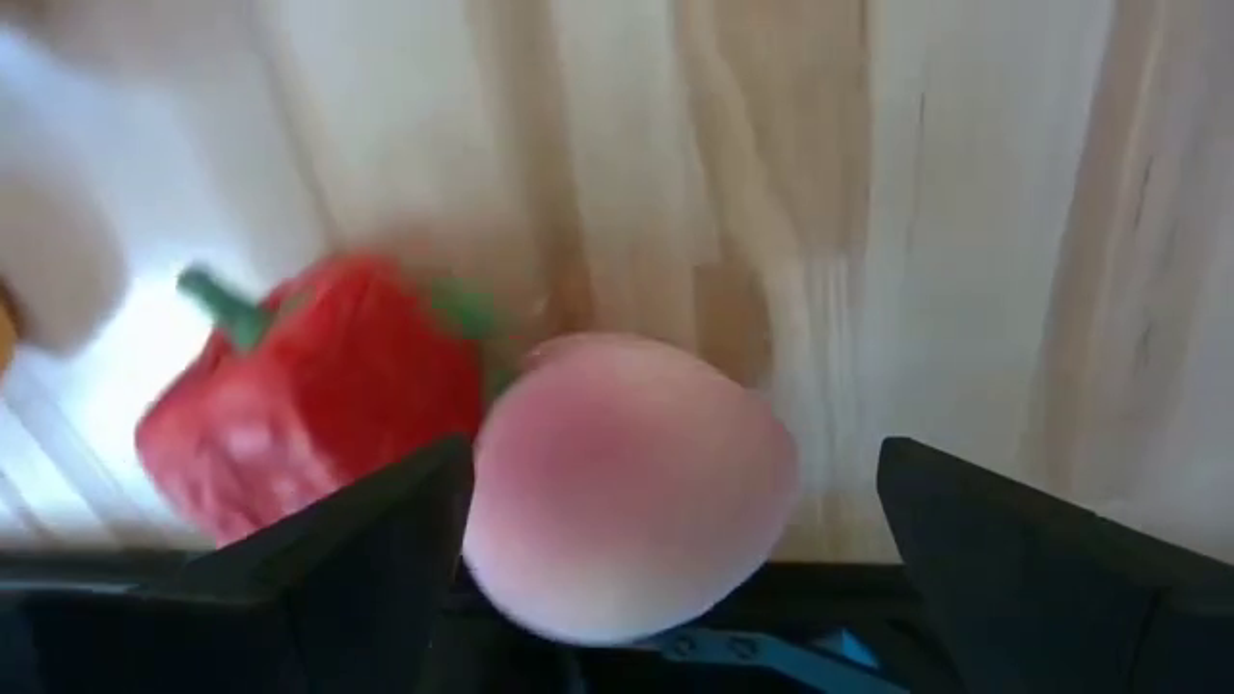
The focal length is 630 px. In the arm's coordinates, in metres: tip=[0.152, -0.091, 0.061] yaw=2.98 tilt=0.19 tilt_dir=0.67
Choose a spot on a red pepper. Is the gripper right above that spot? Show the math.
Red pepper: at (309, 394)
Spot straight below the gripper: (696, 264)
Offset right in the picture ~ -0.104 m
Offset up in the picture ~ -0.021 m
Picture right, in the arm's axes = (cos(yaw), sin(yaw)) = (cos(2.98), sin(2.98)) = (-0.987, 0.161)
Picture up, in the arm's axes = (-sin(yaw), cos(yaw)) = (-0.161, -0.987)
Move = offset right * picture right + offset up * picture up = -0.104 * (-0.987, 0.161) + (-0.021) * (-0.161, -0.987) = (0.106, 0.004) m
Goal = tip + move = (0.152, -0.091) + (0.106, 0.004) = (0.258, -0.087) m
Distance to move = sqrt(0.106**2 + 0.004**2) = 0.106 m
Lined up (within 0.02 m)? 0.106 >= 0.02, so no
